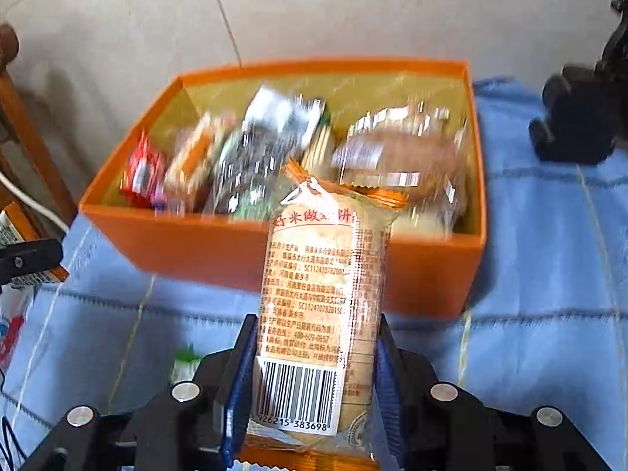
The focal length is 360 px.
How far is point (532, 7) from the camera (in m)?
0.292
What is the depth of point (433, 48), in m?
0.373
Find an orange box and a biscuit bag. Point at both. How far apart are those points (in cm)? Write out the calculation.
Orange box: at (430, 276), depth: about 22.7 cm
Biscuit bag: at (329, 231), depth: about 10.7 cm
Gap across the image: about 7.6 cm
Depth gap = 22.7 - 10.7 = 12.0 cm
Straight-line distance = sqrt(gap across the image^2 + depth gap^2) = sqrt(7.6^2 + 12.0^2) = 14.2 cm
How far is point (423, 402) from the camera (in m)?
0.072
